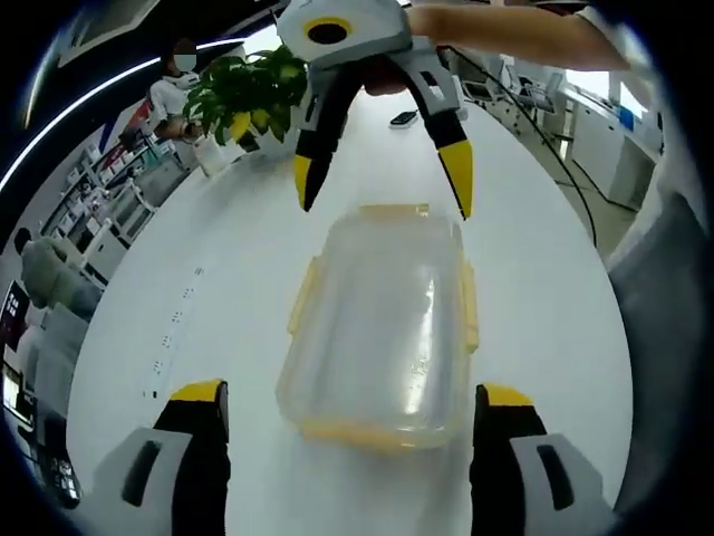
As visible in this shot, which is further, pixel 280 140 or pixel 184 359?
pixel 280 140

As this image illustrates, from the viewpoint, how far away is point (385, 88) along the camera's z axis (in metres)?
0.149

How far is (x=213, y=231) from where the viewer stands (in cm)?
39.8

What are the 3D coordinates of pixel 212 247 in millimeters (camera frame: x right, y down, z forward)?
(-248, -53, 365)

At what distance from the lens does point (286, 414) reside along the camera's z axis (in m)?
0.178

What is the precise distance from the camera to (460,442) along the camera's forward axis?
0.135m

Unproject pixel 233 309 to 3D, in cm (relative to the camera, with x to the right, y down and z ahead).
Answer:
(-14.8, 4.1, 26.7)

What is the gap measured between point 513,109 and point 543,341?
357.2 centimetres

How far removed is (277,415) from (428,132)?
25.2 cm

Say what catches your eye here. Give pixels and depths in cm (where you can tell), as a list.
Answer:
- white table [223, 258]: 33.4 cm
- clear container [385, 335]
- yellow latch [471, 307]

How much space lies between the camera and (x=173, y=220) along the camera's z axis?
20.78 inches

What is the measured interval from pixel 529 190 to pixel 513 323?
0.788ft

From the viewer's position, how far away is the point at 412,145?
1.371 ft

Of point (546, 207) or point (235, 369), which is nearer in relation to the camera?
point (235, 369)

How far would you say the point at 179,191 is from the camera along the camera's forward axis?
2.348 ft

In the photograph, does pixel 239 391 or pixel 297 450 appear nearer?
pixel 297 450

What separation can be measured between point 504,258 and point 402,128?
43.8cm

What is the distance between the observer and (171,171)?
179.3 centimetres
